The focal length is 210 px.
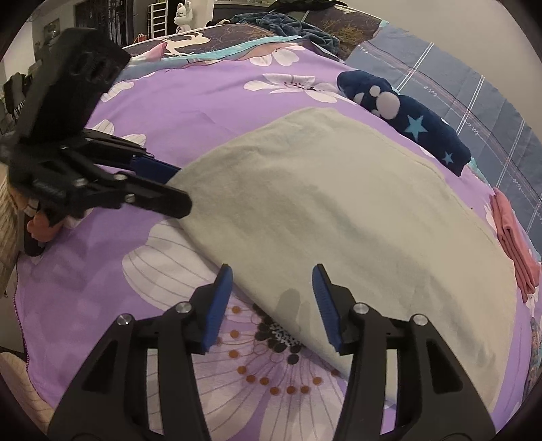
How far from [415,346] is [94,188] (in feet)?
0.525

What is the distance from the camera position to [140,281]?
0.400 ft

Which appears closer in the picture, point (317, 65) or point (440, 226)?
point (440, 226)

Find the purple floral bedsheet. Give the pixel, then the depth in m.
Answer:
(210,94), 0.333 m

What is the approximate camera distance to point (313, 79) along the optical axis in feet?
1.511

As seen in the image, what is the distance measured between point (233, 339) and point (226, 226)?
81 mm

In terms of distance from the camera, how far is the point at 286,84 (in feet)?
1.369

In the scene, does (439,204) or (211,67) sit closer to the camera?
(439,204)

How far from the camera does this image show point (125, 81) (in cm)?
30.3

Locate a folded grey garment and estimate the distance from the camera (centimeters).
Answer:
[338,210], 17.6 centimeters

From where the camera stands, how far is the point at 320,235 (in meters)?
0.157

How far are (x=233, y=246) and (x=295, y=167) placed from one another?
0.310 ft

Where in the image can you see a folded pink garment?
[515,237]

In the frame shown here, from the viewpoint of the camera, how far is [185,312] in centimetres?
7.2

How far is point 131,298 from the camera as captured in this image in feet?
0.370

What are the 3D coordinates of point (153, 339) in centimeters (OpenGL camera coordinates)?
(-4.6, -4.9, -6.1)

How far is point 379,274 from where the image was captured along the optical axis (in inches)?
5.81

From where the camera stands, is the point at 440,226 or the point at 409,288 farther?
the point at 440,226

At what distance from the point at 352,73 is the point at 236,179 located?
0.458m

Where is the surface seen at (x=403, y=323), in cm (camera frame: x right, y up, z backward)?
(5.7, -4.6, -6.7)
